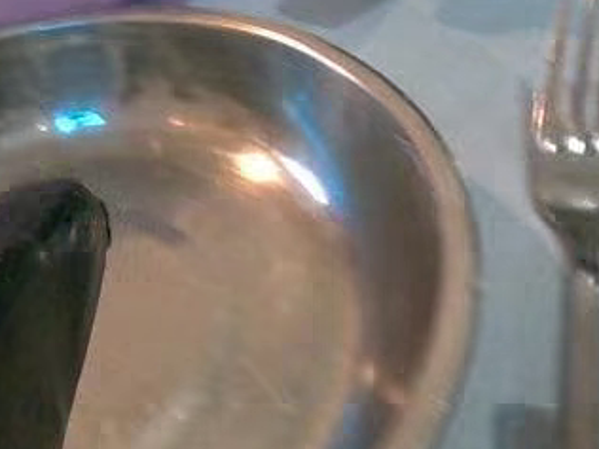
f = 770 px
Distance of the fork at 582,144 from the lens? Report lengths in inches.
Maybe 7 inches.
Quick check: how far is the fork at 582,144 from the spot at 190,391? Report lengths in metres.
I get 0.10 metres.
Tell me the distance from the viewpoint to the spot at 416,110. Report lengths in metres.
Its depth is about 0.15 metres.
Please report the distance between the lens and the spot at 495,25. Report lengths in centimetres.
The camera is 22 centimetres from the spot at 495,25.
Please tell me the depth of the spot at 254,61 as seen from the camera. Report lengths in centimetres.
Estimated at 17 centimetres.
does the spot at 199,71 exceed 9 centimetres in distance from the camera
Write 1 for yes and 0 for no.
1
